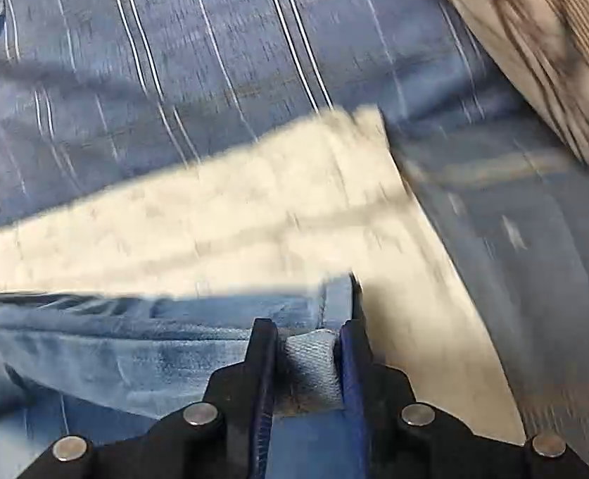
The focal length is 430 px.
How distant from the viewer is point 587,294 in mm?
239

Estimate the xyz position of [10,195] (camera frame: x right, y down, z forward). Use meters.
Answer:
(-0.386, -0.054, 0.493)

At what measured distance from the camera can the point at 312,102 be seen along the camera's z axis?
1.404ft

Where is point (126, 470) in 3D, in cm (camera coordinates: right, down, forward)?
(-3.1, 4.2, 6.6)

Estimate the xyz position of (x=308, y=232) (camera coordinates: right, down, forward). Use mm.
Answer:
(11, -6, 341)

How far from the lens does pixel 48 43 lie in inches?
15.84

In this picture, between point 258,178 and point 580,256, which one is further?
point 258,178

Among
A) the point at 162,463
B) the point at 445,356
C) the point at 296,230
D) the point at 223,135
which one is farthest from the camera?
the point at 223,135

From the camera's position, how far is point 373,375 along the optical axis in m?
0.090

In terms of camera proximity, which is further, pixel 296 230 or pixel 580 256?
pixel 296 230

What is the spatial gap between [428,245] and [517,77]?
5.69 inches

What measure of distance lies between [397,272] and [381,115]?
18.5cm

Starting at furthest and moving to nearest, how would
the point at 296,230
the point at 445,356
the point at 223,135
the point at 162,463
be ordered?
the point at 223,135
the point at 296,230
the point at 445,356
the point at 162,463

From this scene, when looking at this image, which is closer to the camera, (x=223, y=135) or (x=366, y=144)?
(x=366, y=144)

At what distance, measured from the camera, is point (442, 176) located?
34.9 centimetres

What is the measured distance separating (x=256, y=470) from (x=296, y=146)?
13.98 inches

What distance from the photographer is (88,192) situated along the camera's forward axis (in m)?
0.491

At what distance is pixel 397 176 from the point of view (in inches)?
12.98

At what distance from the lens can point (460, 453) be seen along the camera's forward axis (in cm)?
6.5

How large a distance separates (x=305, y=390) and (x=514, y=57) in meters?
0.263

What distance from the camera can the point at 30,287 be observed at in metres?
0.429

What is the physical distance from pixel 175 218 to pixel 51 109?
0.724ft

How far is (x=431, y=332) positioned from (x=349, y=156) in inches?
6.51
